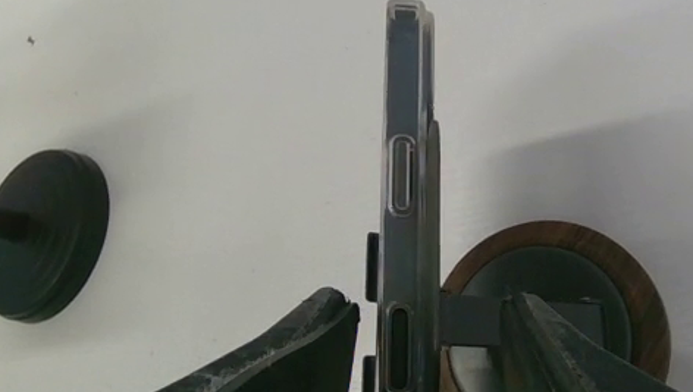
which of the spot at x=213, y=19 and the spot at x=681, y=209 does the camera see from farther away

spot at x=213, y=19

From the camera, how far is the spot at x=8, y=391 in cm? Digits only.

41.2

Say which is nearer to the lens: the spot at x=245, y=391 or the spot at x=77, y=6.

spot at x=245, y=391

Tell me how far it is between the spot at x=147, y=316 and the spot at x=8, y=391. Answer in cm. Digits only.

12.3

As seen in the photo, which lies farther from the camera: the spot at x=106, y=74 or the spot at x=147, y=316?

spot at x=106, y=74

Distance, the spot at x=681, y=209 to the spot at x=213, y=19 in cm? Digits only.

30.0

